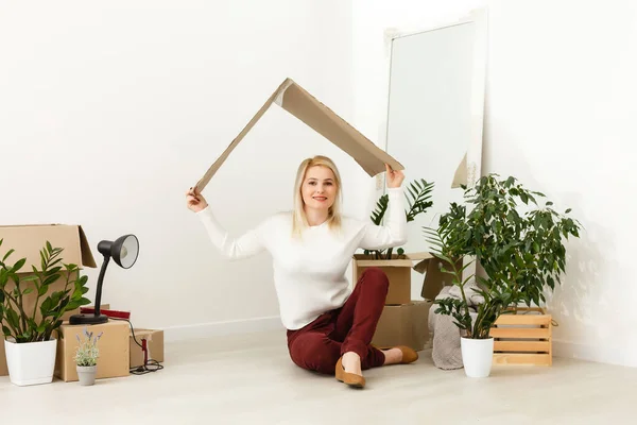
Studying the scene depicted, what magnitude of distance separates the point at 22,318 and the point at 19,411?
0.52m

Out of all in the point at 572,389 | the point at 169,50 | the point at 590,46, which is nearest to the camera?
the point at 572,389

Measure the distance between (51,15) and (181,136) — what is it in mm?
839

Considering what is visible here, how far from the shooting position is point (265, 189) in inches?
173

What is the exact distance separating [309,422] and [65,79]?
6.96 ft

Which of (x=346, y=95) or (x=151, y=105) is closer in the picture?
(x=151, y=105)

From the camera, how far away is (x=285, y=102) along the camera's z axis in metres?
3.27

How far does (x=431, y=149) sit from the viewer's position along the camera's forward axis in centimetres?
410

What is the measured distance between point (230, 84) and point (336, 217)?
1.33m

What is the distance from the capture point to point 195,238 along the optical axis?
13.6ft

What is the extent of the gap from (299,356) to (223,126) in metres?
1.55

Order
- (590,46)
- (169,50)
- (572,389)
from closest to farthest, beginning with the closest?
1. (572,389)
2. (590,46)
3. (169,50)

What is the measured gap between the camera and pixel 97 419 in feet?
8.09

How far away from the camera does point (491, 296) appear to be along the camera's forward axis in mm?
3160

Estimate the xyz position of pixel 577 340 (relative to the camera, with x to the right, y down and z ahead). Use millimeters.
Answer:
(1123, 556, 3482)

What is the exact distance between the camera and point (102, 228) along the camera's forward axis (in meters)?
3.81

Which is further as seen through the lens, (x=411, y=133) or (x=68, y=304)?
(x=411, y=133)

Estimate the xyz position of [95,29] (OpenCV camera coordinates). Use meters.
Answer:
(-1.05, -0.86, 3.79)

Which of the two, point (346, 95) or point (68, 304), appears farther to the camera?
point (346, 95)

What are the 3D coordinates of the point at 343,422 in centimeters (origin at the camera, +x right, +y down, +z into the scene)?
(7, 63, 239)

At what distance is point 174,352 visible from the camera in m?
3.68

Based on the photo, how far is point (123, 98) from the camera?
12.7ft

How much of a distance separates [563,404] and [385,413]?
606 mm
